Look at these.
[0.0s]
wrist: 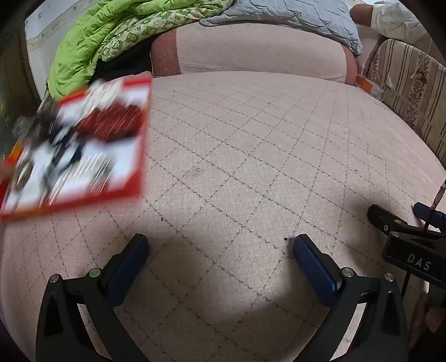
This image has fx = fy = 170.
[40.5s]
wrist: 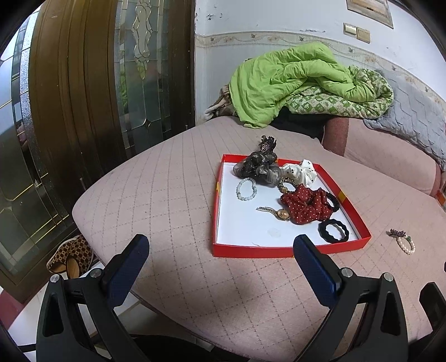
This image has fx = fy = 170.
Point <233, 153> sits 49.8 centimetres from the camera.
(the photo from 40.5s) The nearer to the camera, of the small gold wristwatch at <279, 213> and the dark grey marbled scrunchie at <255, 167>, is the small gold wristwatch.
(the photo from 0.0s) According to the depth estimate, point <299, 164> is 15.9 centimetres from the camera.
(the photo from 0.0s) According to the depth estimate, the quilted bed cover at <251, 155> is 16.7 centimetres from the camera.
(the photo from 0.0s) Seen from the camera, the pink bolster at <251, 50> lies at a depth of 40.1 centimetres.
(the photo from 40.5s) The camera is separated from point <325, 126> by 64.0 centimetres.
